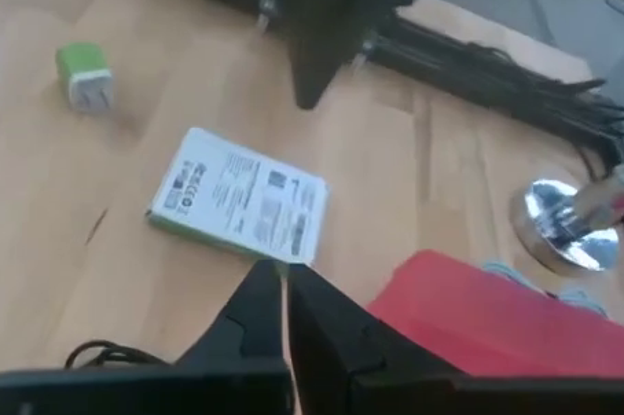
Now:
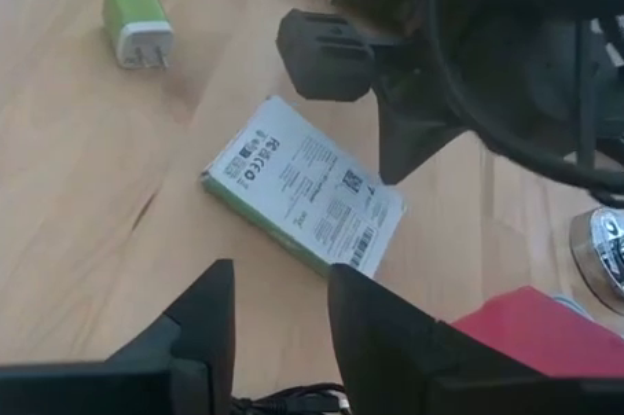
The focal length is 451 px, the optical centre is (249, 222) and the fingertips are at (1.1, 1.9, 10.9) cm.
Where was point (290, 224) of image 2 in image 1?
[231, 233]
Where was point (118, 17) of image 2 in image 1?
[66, 69]
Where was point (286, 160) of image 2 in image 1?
[215, 179]
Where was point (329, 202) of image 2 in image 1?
[261, 204]
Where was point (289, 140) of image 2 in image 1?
[214, 161]
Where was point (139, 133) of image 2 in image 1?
[90, 164]
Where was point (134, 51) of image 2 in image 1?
[81, 96]
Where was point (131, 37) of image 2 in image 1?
[77, 85]
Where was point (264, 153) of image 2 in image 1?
[194, 179]
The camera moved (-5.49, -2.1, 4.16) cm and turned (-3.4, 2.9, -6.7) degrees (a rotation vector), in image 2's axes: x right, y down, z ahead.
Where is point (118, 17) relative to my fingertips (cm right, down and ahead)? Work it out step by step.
In image 1: (66, 69)
Lens distortion: small
Corrected for the turn = (66, 69) rotated by (3.4, -2.9, 6.7) degrees = (56, 12)
Disparity in x = 56 - 118 = -62 px
Pixels from centre = 56 - 249 = -193 px
Depth = (focal length * move right - pixels from centre * move ahead) / disparity = (451 * (-5.49) - (-193) * 4.16) / (-62) = (-2475.99 - (-802.88)) / (-62) = -1673.11 / (-62) = 27.0 cm
Right of the camera = (x - centre x) * depth / focal length = (118 - 249) * 27.0 / 451 = -7.8 cm
Down from the camera = (y - centre y) * depth / focal length = (17 - 222) * 27.0 / 451 = -12.3 cm
From the fingertips = (right, down, depth) - fingertips = (-7.8, -12.3, 27.0) - (1.1, 1.9, 10.9) = (-8.9, -14.2, 16.1) cm
If I closed now, would that point be between the fingertips? no
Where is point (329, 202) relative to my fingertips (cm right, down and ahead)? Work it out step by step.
In image 1: (261, 204)
Lens distortion: small
Corrected for the turn = (261, 204) rotated by (3.4, -2.9, 6.7) degrees = (242, 177)
Disparity in x = 242 - 329 = -87 px
Pixels from centre = 242 - 249 = -7 px
Depth = (focal length * move right - pixels from centre * move ahead) / disparity = (451 * (-5.49) - (-7) * 4.16) / (-87) = (-2475.99 - (-29.12)) / (-87) = -2446.87 / (-87) = 28.1 cm
Right of the camera = (x - centre x) * depth / focal length = (329 - 249) * 28.1 / 451 = 5.0 cm
Down from the camera = (y - centre y) * depth / focal length = (202 - 222) * 28.1 / 451 = -1.2 cm
From the fingertips = (right, down, depth) - fingertips = (5.0, -1.2, 28.1) - (1.1, 1.9, 10.9) = (3.9, -3.1, 17.2) cm
If I closed now, would that point be between the fingertips? no
